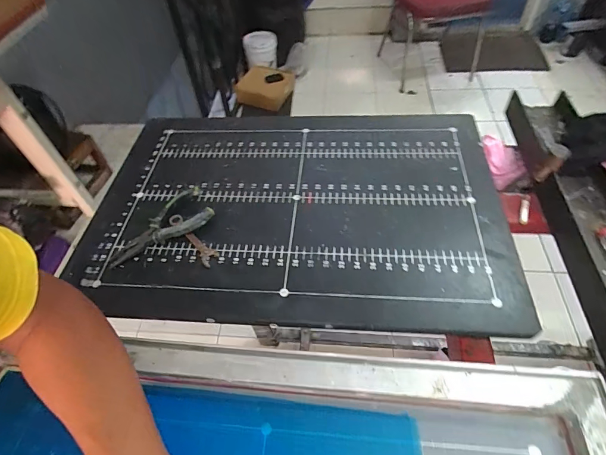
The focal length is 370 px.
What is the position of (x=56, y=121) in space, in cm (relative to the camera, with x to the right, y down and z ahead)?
(-113.9, -49.1, 170.6)

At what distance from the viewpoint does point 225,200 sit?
1.887ft

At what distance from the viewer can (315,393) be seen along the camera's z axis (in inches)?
15.01

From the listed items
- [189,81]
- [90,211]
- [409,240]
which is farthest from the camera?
[189,81]

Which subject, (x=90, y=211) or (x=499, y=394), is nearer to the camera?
(x=499, y=394)

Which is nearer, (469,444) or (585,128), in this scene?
(469,444)

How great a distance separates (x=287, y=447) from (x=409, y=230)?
0.300 metres

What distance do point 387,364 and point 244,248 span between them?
24.0cm

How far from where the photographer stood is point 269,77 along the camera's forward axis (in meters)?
2.476

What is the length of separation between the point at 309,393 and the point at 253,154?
399 millimetres

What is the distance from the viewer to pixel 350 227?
1.670ft

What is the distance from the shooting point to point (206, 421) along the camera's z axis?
37.6 centimetres

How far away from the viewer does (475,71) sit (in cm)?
244.8

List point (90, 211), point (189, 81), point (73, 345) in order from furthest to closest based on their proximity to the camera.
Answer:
point (189, 81) → point (90, 211) → point (73, 345)

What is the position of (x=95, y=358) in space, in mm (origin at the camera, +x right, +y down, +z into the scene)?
(-193, 122, 343)

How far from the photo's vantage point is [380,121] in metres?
0.657

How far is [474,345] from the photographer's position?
0.446 metres

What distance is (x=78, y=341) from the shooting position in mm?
347

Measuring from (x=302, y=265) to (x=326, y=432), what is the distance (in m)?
0.195

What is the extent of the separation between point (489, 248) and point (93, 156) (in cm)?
209.4

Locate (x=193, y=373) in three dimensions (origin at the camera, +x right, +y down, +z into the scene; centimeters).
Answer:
(-11.2, 14.9, 37.8)

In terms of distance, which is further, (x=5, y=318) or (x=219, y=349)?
(x=219, y=349)

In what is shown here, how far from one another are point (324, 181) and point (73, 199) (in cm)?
136.0
